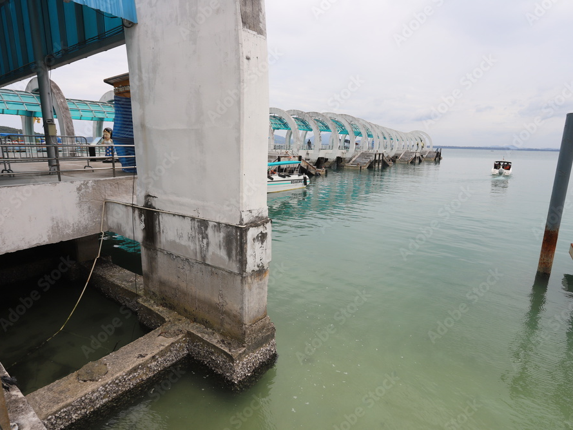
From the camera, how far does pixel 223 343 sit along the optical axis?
15.7 feet

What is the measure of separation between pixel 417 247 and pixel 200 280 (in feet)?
30.4

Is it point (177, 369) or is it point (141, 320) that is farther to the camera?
point (141, 320)

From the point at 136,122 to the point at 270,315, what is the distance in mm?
4801

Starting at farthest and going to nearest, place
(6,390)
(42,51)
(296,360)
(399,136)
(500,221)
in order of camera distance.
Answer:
(399,136) → (500,221) → (42,51) → (296,360) → (6,390)

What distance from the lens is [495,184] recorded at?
108 ft

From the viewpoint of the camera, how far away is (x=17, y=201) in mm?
5108

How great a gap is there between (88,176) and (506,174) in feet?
161

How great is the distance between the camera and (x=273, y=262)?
10347 millimetres

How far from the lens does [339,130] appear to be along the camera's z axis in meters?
51.3

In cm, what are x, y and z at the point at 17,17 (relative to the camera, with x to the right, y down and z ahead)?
(-703, -517, 805)

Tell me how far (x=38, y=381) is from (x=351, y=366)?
510 cm

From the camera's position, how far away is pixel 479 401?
4.90 metres

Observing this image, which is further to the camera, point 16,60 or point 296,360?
point 16,60

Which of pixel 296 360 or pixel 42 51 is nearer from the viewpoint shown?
pixel 296 360

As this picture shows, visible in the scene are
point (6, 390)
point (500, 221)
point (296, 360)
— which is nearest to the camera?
point (6, 390)

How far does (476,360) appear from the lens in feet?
19.3

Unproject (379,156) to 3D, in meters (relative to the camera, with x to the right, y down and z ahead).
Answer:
(15.03, -9.38, 50.66)

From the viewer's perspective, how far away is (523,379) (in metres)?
5.46

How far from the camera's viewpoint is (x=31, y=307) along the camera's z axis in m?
6.99

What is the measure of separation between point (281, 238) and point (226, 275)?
840 centimetres

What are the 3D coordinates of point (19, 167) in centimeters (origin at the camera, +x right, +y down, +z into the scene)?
(-919, -162, 1061)

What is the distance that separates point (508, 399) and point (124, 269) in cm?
810
